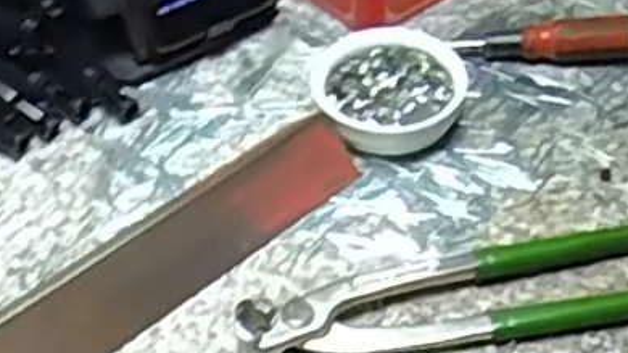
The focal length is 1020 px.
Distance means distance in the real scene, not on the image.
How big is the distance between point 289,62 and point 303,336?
0.188 m

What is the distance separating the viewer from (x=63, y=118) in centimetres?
52.0

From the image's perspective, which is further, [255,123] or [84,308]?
[255,123]

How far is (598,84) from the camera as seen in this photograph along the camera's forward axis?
52.9 centimetres

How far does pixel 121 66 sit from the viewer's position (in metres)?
0.538

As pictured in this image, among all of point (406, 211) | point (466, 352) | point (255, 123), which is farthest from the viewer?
point (255, 123)

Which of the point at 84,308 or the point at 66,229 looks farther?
the point at 66,229

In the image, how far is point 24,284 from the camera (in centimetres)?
45.2

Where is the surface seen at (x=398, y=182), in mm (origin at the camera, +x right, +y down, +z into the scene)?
(40, 3, 484)

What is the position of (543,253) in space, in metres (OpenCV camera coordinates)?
(0.100, 0.034, 0.439)

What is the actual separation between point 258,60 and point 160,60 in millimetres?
52

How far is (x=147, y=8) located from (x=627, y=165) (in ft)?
0.820

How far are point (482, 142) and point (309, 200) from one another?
0.094 m

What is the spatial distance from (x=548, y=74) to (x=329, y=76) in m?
0.119

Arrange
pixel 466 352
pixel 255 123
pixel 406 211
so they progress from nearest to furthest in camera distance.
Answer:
pixel 466 352, pixel 406 211, pixel 255 123

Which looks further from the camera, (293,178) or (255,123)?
(255,123)

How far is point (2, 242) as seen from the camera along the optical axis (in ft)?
1.535

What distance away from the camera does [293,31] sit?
0.562 metres

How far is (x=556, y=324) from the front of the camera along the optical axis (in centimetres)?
41.8

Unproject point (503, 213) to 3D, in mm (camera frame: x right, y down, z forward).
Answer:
(88, 17, 469)

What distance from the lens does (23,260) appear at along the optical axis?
459 millimetres

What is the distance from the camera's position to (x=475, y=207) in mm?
472

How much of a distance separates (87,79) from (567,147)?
24.2 centimetres
